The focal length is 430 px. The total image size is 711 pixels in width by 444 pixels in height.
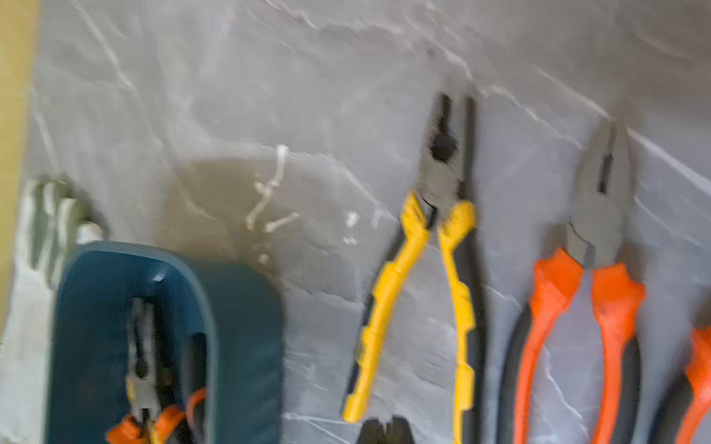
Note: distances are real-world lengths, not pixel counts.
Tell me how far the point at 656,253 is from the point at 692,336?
33 mm

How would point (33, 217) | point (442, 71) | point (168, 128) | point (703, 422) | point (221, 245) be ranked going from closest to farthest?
point (703, 422) → point (442, 71) → point (221, 245) → point (168, 128) → point (33, 217)

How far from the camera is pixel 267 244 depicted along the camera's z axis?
0.292 m

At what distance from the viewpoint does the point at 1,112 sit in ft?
1.689

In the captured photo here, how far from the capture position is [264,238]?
0.964 ft

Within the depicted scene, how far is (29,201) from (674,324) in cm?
52.8

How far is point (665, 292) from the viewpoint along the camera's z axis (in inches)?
7.12

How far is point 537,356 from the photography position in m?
0.195

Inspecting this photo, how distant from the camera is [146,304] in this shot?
1.068 ft

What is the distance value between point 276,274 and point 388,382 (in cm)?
9.6

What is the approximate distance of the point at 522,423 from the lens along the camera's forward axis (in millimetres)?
196

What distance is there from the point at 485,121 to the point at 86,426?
33.5 centimetres

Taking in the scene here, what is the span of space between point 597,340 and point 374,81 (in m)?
0.172

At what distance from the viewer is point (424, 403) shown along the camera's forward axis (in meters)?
0.236

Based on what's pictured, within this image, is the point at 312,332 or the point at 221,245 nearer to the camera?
the point at 312,332

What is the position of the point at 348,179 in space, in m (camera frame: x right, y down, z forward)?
(-0.004, -0.025, 0.261)

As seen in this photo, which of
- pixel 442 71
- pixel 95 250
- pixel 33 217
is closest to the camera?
pixel 442 71

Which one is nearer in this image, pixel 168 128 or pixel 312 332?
pixel 312 332

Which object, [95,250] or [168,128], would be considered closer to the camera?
[95,250]

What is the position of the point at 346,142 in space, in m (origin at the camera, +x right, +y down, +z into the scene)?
(-0.004, -0.046, 0.262)

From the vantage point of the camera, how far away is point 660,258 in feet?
0.595

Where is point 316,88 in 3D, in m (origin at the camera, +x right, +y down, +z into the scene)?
(-0.024, -0.080, 0.274)

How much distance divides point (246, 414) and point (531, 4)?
253 mm
